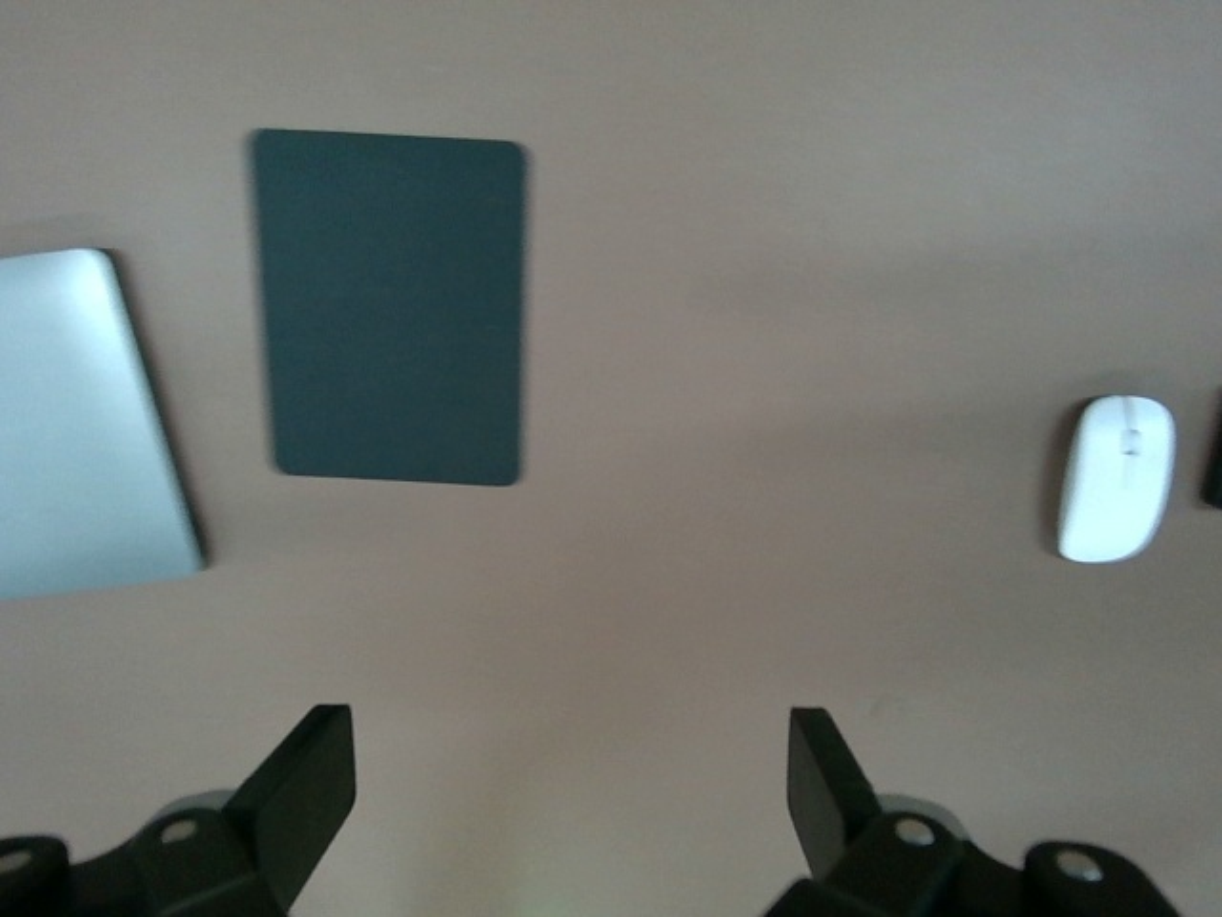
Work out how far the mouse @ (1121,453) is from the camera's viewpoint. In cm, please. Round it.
Maybe 46 centimetres.
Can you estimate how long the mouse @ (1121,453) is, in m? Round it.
It's 0.11 metres long.
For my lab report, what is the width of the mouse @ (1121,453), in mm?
The mouse @ (1121,453): about 65 millimetres.
